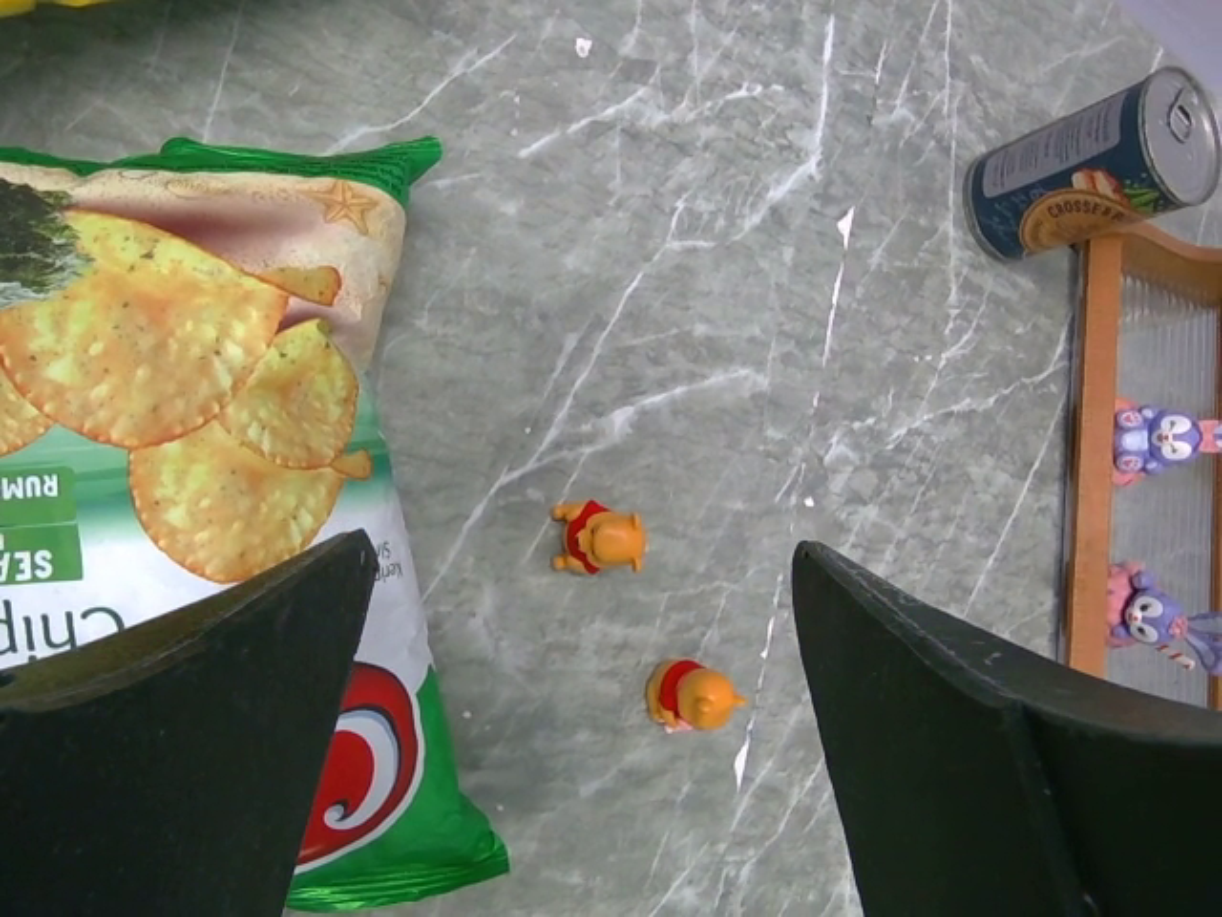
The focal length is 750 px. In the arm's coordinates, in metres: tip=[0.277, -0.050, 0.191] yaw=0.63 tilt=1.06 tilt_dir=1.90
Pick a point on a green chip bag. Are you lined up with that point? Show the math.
Green chip bag: pixel (193, 287)
Going straight down, the gripper lands at: (393, 543)
Error right in the picture ≈ -0.075 m
Error up in the picture ≈ 0.071 m
Picture right, in the arm's axes = (cos(yaw), sin(yaw)) = (cos(0.63), sin(0.63)) = (0.808, 0.589)
Picture up, in the arm's axes = (-sin(yaw), cos(yaw)) = (-0.589, 0.808)
Move = error right · picture right + error up · picture up = -0.075 · (0.808, 0.589) + 0.071 · (-0.589, 0.808) = (-0.102, 0.013) m
Goal = tip + move = (0.277, -0.050) + (-0.102, 0.013) = (0.175, -0.037) m
Length of the move = √((-0.102)² + 0.013²) = 0.103 m
Lined up (within 0.02 m)? 0.103 ≥ 0.02, so no
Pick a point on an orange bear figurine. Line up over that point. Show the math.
Orange bear figurine: pixel (600, 539)
Going straight down, the gripper lands at: (393, 543)
Error right in the picture ≈ 0.074 m
Error up in the picture ≈ 0.003 m
Picture right, in the arm's axes = (cos(yaw), sin(yaw)) = (cos(0.63), sin(0.63)) = (0.808, 0.589)
Picture up, in the arm's axes = (-sin(yaw), cos(yaw)) = (-0.589, 0.808)
Move = error right · picture right + error up · picture up = 0.074 · (0.808, 0.589) + 0.003 · (-0.589, 0.808) = (0.058, 0.046) m
Goal = tip + move = (0.277, -0.050) + (0.058, 0.046) = (0.335, -0.004) m
Length of the move = √(0.058² + 0.046²) = 0.074 m
Lined up already (within 0.02 m)? 0.074 ≥ 0.02, so no
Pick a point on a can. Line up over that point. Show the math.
Can: pixel (1131, 157)
Going straight down, the gripper lands at: (393, 543)
Error right in the picture ≈ 0.347 m
Error up in the picture ≈ 0.204 m
Picture right, in the arm's axes = (cos(yaw), sin(yaw)) = (cos(0.63), sin(0.63)) = (0.808, 0.589)
Picture up, in the arm's axes = (-sin(yaw), cos(yaw)) = (-0.589, 0.808)
Move = error right · picture right + error up · picture up = 0.347 · (0.808, 0.589) + 0.204 · (-0.589, 0.808) = (0.160, 0.369) m
Goal = tip + move = (0.277, -0.050) + (0.160, 0.369) = (0.437, 0.319) m
Length of the move = √(0.160² + 0.369²) = 0.402 m
Lined up already (within 0.02 m)? 0.402 ≥ 0.02, so no
